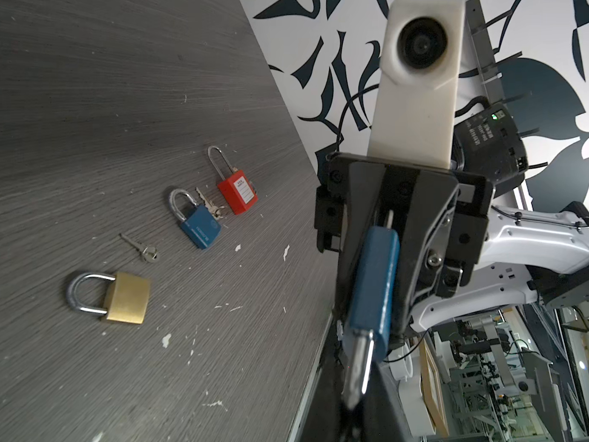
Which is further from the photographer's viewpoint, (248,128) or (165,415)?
(248,128)

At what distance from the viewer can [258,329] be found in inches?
14.84

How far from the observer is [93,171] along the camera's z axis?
27.4cm

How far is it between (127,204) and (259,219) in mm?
192

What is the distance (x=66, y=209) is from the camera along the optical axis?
0.249m

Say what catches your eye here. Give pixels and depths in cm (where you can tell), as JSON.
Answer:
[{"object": "silver key", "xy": [390, 219]}, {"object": "red padlock", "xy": [237, 193], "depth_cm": 39.5}, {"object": "loose small key", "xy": [142, 247], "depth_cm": 28.8}, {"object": "brass padlock", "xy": [126, 298], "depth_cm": 25.3}]

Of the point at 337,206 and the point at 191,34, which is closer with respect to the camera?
the point at 337,206

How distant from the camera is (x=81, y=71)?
294mm

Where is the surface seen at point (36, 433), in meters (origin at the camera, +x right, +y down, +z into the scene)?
(-0.145, 0.115, 0.200)

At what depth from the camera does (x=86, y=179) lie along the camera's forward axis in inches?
10.52

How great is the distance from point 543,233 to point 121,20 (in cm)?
51.9

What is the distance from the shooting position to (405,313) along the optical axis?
0.097 meters

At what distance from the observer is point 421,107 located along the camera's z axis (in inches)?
5.37

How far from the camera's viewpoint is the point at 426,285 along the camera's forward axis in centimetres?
14.2

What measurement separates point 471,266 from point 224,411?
271mm

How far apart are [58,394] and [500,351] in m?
0.923

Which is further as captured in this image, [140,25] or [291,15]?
[291,15]

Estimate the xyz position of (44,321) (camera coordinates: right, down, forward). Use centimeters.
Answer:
(-15.5, 6.0, 21.9)
